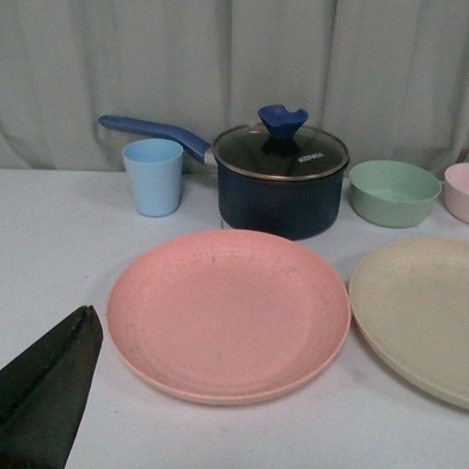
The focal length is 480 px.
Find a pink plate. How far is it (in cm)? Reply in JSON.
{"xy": [230, 315], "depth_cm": 46.4}
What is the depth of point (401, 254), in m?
0.53
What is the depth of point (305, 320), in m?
0.46
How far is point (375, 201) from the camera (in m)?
0.60
